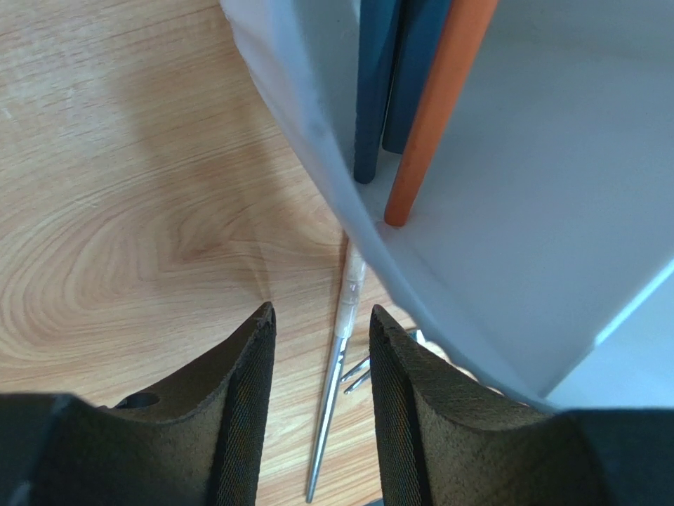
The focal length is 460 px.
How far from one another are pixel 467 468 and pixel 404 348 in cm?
5.4

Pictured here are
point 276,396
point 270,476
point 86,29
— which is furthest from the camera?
point 270,476

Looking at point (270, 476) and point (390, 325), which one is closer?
point (390, 325)

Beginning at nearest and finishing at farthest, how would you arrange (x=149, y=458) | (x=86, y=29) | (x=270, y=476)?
(x=149, y=458), (x=86, y=29), (x=270, y=476)

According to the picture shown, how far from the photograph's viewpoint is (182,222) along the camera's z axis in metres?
0.133

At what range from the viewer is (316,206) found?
5.62 inches

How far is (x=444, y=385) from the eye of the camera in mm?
85

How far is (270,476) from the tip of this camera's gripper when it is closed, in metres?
0.100

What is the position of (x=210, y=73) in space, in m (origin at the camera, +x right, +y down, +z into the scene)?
(-0.032, -0.046, 0.115)

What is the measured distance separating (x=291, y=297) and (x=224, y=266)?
0.027 meters

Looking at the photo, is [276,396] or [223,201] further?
[276,396]

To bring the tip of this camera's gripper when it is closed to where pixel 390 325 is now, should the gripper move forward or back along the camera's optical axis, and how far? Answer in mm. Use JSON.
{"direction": "back", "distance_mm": 25}

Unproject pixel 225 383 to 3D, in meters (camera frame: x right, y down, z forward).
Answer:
(-0.020, 0.024, 0.082)

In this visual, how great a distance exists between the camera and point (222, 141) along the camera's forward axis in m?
0.125

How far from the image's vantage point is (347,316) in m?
0.168

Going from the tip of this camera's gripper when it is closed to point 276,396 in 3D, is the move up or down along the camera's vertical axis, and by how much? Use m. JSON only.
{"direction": "down", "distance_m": 0.036}

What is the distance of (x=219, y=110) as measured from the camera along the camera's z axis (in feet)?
0.396

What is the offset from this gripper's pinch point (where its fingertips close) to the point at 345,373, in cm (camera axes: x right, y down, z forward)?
(0.9, 2.8, 3.5)

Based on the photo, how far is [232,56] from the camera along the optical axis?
11.5cm

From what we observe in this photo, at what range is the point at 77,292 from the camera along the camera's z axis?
0.134 metres

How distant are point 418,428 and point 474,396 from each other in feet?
0.041

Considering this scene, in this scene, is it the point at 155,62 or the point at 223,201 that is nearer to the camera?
the point at 155,62

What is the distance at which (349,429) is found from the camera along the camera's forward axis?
0.663 feet

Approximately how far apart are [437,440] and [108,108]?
0.107m

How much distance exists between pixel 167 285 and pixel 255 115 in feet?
0.196

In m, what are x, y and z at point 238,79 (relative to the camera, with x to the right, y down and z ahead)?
(-0.026, -0.045, 0.118)
